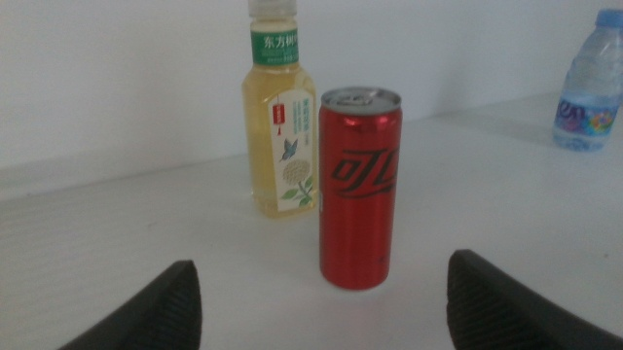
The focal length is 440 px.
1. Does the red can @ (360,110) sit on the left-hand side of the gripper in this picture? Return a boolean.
False
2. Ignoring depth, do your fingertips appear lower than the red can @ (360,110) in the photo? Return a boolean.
True
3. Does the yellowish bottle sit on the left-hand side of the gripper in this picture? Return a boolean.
True
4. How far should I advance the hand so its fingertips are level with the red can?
169 millimeters
